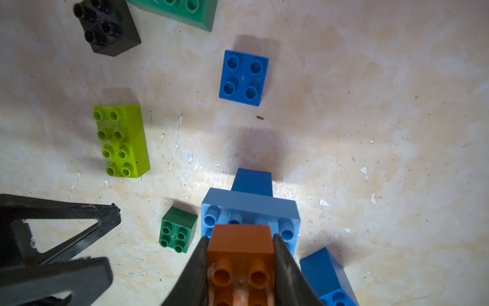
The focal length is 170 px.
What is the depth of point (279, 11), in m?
0.126
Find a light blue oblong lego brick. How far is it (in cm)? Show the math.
Pixel: (275, 212)
Edges: (201, 208), (299, 229)
Size in pixels = √((299 − 201)² + (229 − 208)²) = 100 px
True size ≈ 6.4 cm
Distance = focal length × true size ÷ size in pixels = 170 × 6.4 ÷ 100 = 10.9 cm
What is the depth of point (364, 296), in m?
0.183
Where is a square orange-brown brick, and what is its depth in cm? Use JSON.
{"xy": [240, 249], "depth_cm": 7.9}
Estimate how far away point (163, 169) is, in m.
0.178
